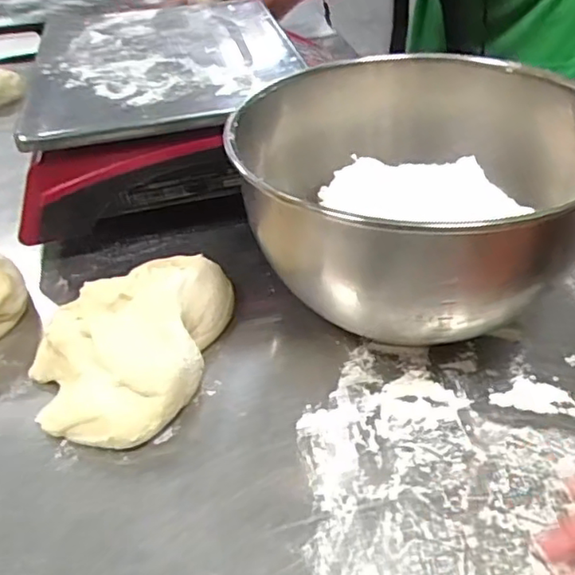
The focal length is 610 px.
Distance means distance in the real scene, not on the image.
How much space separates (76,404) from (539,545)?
0.251 meters

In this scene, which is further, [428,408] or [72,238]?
[72,238]

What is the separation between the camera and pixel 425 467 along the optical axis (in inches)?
12.74

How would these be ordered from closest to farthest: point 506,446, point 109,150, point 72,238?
1. point 506,446
2. point 109,150
3. point 72,238

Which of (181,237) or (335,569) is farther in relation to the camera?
(181,237)

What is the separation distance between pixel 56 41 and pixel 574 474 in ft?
1.815

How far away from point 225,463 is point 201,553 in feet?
0.165

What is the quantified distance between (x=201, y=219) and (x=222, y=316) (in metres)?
0.131

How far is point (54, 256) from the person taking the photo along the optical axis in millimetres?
488

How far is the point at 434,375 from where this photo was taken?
0.371 meters

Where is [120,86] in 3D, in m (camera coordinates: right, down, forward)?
(-0.130, -0.157, 0.478)

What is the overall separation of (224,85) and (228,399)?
24.3 centimetres

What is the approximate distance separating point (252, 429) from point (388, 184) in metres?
0.227

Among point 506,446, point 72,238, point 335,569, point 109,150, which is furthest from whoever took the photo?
point 72,238

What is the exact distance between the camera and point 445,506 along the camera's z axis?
0.306m

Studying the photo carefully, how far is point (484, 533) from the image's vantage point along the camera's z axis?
293mm

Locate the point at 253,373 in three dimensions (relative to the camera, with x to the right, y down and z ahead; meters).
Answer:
(-0.021, 0.053, 0.380)

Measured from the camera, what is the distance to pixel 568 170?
380mm

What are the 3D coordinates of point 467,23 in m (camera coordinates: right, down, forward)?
(0.229, -0.335, 0.779)

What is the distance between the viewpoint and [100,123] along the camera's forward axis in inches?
17.04

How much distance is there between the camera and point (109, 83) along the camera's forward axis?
485 mm

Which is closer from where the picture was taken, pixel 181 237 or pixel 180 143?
pixel 180 143

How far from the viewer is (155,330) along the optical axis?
0.361 metres
